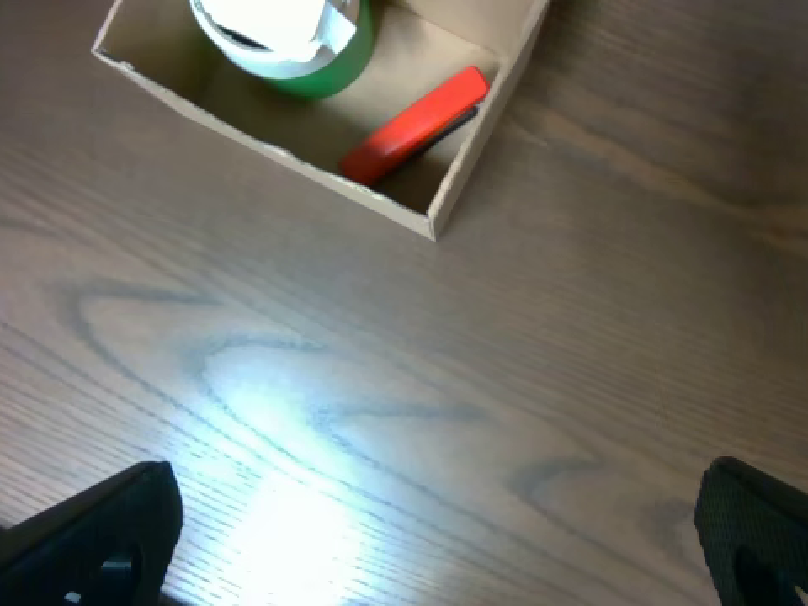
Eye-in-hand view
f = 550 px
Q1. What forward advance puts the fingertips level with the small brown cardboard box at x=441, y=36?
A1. 0.331 meters

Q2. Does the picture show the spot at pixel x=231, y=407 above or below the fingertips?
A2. above

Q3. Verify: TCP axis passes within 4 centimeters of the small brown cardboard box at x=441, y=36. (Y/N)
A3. N

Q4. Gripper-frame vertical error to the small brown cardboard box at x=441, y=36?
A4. up 0.081 meters

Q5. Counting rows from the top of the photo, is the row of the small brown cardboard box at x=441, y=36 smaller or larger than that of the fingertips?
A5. smaller

